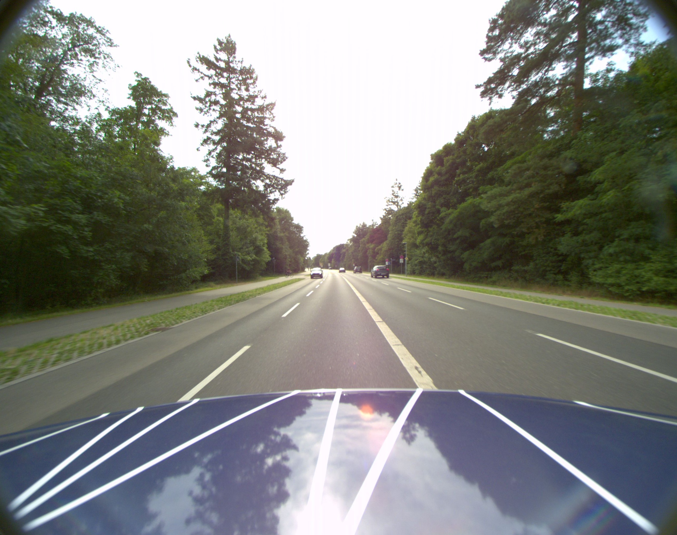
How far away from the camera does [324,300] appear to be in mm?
12510

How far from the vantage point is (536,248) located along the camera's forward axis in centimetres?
1755

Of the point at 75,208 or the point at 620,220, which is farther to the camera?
the point at 620,220

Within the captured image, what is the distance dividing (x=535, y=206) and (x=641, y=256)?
5.54 metres

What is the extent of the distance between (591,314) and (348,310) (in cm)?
763

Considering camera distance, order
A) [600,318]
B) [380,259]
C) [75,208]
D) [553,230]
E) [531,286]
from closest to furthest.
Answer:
[600,318] → [75,208] → [553,230] → [531,286] → [380,259]

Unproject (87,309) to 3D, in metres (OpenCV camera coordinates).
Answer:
(-11.22, 1.74, 10.56)

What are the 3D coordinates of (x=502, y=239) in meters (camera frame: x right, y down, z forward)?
(13.22, -2.49, 19.28)

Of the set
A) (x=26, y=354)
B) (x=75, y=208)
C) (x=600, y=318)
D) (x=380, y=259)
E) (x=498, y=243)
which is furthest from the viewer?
(x=380, y=259)

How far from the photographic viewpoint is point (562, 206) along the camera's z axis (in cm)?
1261

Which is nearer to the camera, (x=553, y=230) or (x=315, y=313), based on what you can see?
(x=315, y=313)

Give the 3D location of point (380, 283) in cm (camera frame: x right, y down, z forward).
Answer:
(386, 125, 2256)

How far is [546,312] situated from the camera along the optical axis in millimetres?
7665

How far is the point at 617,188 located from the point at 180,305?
22.2 metres

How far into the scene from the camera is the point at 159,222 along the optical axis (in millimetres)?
12594

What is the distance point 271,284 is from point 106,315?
17055 mm

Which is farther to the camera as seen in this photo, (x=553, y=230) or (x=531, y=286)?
(x=531, y=286)

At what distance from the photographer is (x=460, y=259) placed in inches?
945

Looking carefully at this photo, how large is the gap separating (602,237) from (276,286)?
23.1 m

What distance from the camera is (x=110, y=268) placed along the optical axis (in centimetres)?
1193

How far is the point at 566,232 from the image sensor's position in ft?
45.9

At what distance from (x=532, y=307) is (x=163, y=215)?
56.4 ft

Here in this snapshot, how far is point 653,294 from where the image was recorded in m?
10.2
